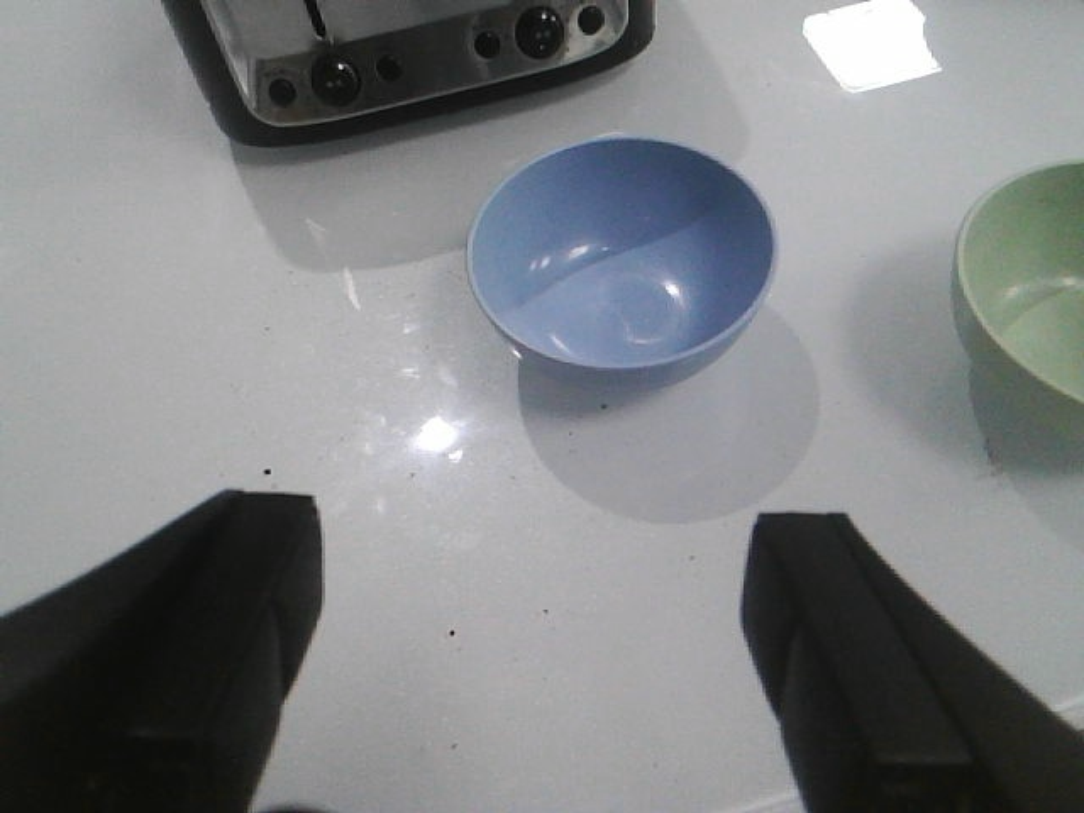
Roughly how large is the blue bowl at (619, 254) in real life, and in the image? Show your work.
Physical size ≈ 13.2 cm
Opposite edges: (468, 247), (772, 269)
Size in the image = √((772 − 468)² + (269 − 247)²) = 305 px
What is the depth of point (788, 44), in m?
0.513
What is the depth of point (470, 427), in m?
0.382
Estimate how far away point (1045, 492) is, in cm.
33.9
